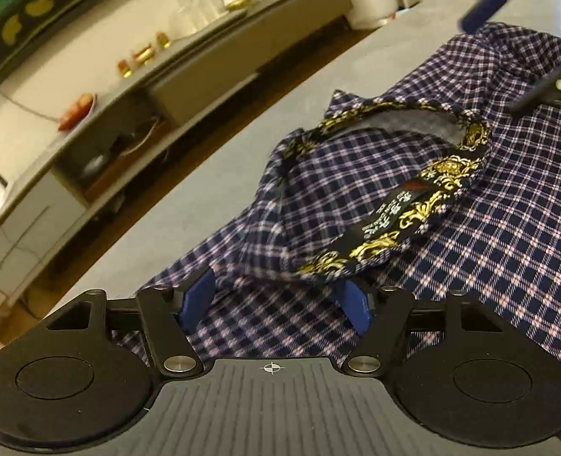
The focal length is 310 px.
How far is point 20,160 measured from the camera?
107.8cm

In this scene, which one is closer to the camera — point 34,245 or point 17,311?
point 34,245

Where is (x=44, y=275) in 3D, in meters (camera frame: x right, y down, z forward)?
(-1.243, 0.283, 1.299)

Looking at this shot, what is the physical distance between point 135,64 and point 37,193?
751 mm

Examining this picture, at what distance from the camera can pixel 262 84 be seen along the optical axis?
1.46 m

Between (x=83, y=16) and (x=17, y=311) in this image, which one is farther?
(x=17, y=311)

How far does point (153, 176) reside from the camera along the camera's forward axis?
4.516ft

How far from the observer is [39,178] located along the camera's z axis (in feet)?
3.00

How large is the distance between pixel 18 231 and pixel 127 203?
0.55 metres

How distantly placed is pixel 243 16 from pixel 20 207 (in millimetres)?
1231

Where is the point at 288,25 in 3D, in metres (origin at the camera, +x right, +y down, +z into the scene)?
(0.039, -0.935, 1.241)

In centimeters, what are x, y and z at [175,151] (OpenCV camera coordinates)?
(-50.8, -36.3, 142.2)

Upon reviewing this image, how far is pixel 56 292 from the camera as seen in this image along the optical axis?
1.18 meters

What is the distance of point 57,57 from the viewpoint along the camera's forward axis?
0.99 meters

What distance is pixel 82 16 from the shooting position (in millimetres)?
965

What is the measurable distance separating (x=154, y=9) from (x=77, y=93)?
0.56 m

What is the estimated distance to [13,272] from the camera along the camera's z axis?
0.96m

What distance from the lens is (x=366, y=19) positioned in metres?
1.52

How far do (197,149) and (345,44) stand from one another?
3.279 feet

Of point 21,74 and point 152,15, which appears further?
point 152,15

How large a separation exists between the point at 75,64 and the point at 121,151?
0.51 m
